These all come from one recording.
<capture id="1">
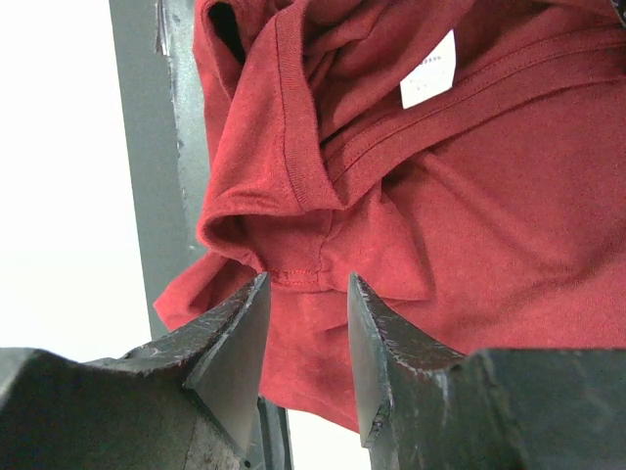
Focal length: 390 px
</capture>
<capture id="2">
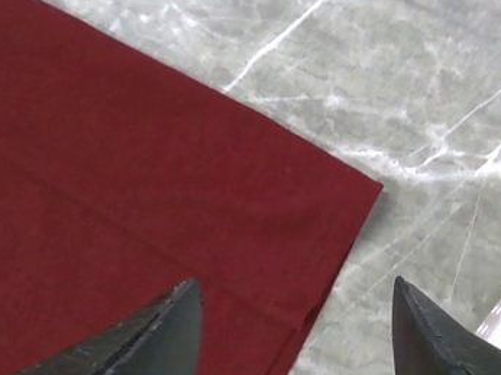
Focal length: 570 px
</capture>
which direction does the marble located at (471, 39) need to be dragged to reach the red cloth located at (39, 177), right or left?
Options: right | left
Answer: left
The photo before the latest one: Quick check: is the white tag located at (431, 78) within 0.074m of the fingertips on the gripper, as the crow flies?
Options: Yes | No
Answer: No
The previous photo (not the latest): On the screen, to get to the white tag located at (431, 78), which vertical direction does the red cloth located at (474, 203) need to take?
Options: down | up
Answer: up
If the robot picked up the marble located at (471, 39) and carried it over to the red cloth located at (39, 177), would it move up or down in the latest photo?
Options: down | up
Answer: down
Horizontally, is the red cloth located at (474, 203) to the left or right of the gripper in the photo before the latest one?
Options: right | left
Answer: right
